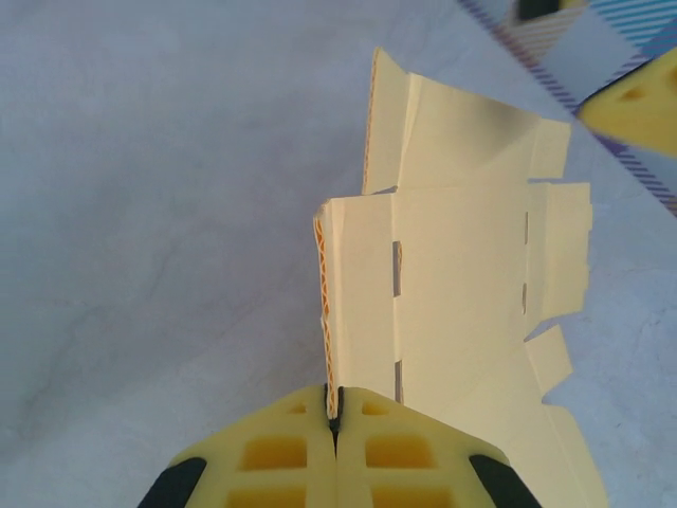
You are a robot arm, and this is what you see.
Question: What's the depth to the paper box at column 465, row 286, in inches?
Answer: The depth is 7.6 in.

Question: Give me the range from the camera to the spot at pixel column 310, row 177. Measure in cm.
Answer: Approximately 33.1 cm.

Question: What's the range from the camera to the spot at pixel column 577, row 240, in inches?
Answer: Around 12.1 in.

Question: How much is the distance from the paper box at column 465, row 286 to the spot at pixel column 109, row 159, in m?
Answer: I'd say 0.242 m.

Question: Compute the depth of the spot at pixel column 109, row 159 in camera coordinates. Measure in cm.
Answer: About 27.8 cm.

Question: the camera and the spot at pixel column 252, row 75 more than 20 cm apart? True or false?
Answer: True

